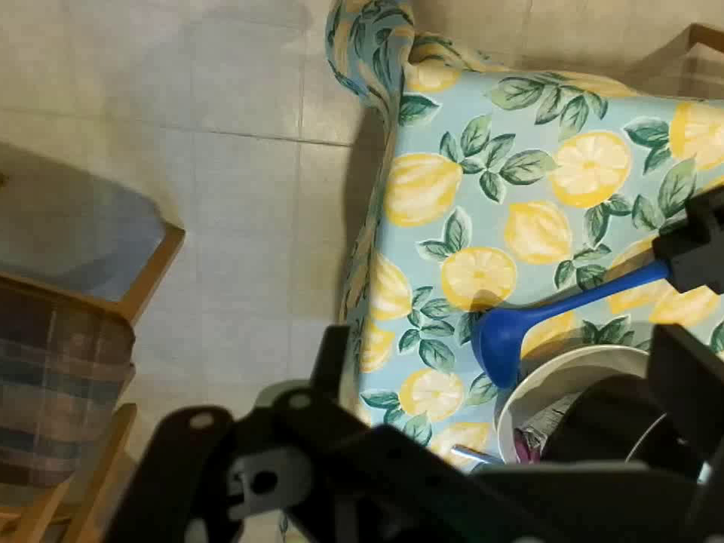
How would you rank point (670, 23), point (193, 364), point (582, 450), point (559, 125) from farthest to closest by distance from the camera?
point (193, 364) > point (670, 23) > point (582, 450) > point (559, 125)

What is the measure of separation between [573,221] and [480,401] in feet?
0.774

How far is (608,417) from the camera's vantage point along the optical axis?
543 millimetres

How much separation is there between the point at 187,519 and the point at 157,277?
3.648ft

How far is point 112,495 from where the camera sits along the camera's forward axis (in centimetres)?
165.9

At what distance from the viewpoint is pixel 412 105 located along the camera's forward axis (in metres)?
0.480

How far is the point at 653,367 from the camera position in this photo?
0.498 feet

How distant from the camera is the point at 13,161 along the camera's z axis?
125.9cm

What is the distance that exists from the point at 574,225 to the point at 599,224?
2.6cm

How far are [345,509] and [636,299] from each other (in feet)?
1.870

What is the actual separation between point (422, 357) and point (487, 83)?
0.293 m

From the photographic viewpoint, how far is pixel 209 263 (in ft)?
4.527

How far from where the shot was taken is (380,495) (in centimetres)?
8.4

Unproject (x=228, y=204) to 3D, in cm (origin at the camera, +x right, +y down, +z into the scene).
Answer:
(-30.9, -15.5, 131.3)

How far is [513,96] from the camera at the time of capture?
0.479 metres

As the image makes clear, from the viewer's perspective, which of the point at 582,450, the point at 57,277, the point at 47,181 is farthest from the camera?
the point at 57,277

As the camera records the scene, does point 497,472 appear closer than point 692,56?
Yes

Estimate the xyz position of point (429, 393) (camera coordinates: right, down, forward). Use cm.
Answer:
(7.8, 13.9, 62.8)

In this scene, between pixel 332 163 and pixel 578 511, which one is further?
pixel 332 163

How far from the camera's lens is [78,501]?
1310mm

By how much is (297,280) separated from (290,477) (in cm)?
130.2

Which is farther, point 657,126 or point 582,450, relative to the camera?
point 582,450

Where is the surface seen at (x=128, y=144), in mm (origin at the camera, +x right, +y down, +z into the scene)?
(-506, -277, 1248)
